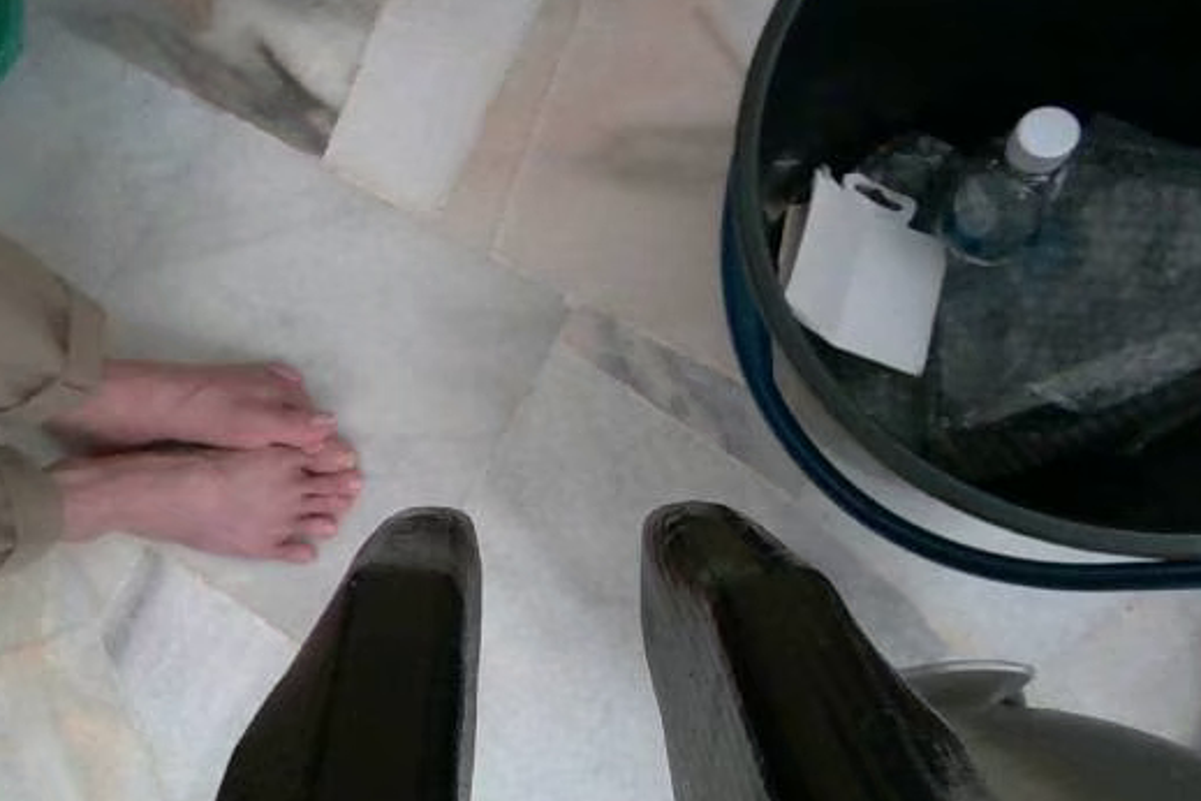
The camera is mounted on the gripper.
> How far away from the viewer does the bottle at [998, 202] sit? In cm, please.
around 55.0cm
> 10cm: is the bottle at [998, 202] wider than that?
no
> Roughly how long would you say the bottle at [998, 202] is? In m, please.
around 0.101m
